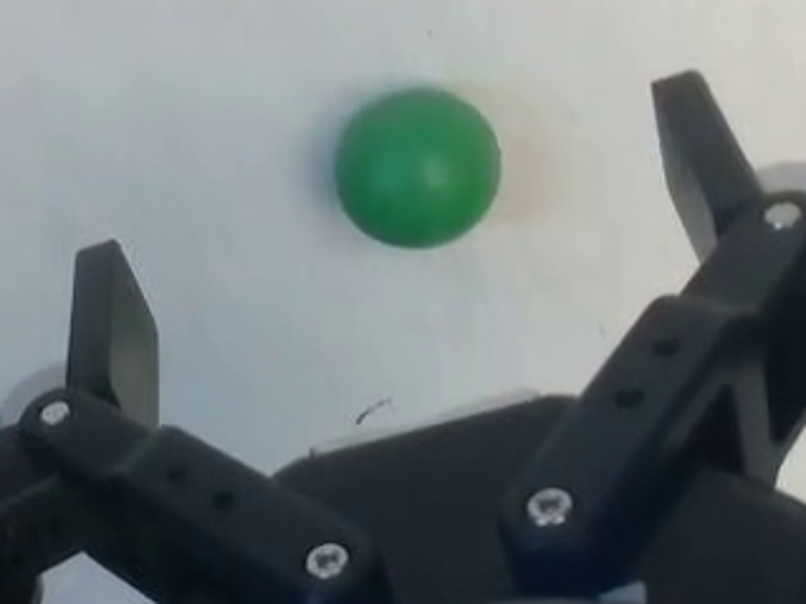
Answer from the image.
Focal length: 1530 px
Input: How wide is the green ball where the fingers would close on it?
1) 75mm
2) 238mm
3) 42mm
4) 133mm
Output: 3) 42mm
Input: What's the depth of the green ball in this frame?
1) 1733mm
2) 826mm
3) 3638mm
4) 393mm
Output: 4) 393mm
